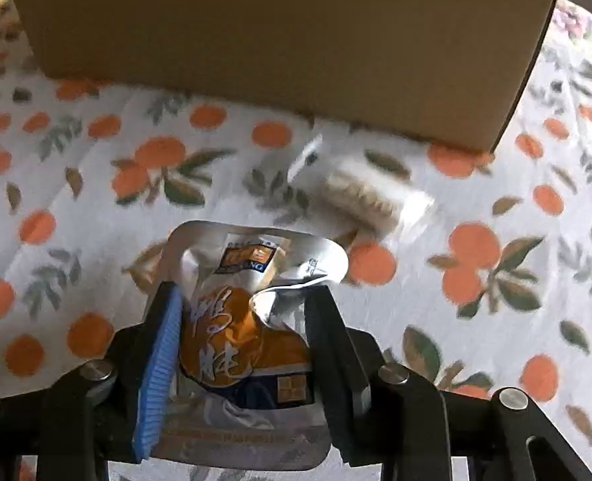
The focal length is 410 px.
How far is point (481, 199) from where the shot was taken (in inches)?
7.64

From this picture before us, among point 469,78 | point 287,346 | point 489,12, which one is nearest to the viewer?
point 287,346

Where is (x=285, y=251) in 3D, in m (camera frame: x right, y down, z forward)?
(-0.003, 0.004, 0.132)

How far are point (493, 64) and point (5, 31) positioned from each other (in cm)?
40.6

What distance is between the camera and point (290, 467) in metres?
0.102

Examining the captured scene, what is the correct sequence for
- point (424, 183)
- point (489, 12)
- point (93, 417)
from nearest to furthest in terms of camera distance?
point (93, 417) < point (489, 12) < point (424, 183)

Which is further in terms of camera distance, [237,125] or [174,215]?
[237,125]

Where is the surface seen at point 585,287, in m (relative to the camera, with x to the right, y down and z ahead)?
(0.145, 0.028, 0.168)

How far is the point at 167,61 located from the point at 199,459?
0.200 metres

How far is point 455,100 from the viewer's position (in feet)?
0.606

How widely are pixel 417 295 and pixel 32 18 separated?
0.892 ft

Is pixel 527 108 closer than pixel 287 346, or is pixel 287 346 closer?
pixel 287 346

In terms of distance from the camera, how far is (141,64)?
0.213 meters

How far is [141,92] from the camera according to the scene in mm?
228

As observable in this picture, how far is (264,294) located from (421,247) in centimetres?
9.0

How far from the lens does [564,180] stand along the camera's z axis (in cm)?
20.4

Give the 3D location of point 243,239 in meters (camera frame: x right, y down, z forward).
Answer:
(-0.018, 0.000, 0.137)

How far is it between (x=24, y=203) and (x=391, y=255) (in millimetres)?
183

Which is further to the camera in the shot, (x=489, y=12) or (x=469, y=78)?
(x=469, y=78)

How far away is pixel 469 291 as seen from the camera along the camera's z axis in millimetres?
167

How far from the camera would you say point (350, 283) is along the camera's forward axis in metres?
0.168

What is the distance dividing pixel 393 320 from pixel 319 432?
6.8 centimetres

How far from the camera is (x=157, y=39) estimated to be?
0.194 m
